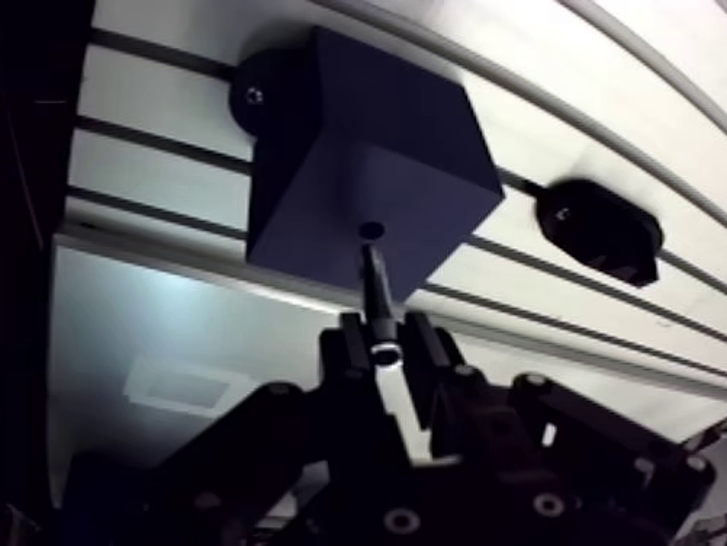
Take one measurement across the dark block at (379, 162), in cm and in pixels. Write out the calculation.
Physical size ≈ 9.7 cm
Edge pixels: (346, 286), (407, 63)
Size in pixels = √((407 − 346)² + (286 − 63)²) = 231 px
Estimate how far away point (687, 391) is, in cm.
47.8
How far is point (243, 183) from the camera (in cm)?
28.4
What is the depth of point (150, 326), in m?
0.373
